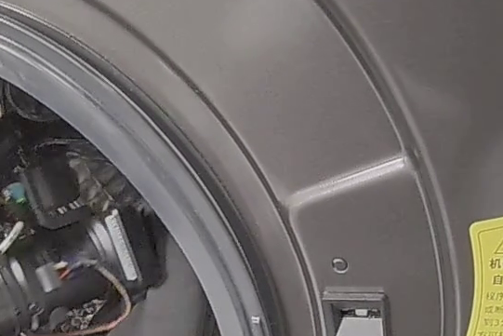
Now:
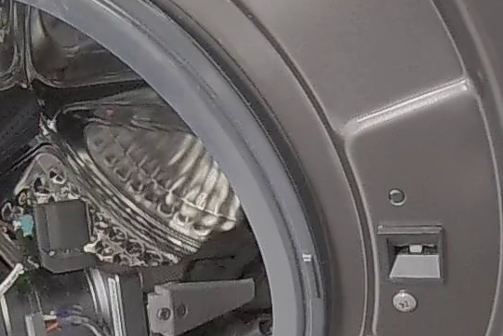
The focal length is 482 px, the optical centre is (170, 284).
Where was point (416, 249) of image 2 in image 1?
[360, 313]
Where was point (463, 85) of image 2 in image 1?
[401, 162]
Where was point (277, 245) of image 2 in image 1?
[227, 305]
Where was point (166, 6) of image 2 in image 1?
[117, 78]
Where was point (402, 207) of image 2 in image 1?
[345, 274]
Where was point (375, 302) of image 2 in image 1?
out of view
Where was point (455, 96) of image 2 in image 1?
[393, 172]
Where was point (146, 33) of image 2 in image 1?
[97, 104]
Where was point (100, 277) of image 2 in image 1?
moved
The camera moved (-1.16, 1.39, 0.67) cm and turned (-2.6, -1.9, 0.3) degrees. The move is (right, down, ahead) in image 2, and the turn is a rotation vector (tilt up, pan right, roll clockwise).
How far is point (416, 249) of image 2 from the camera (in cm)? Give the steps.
Same point in image 1: (360, 313)
Lens distortion: too large to triangulate
Depth ≈ 15.1 cm
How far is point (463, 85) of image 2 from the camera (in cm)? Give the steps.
Same point in image 1: (401, 162)
Lens distortion: too large to triangulate
Depth ≈ 10.9 cm
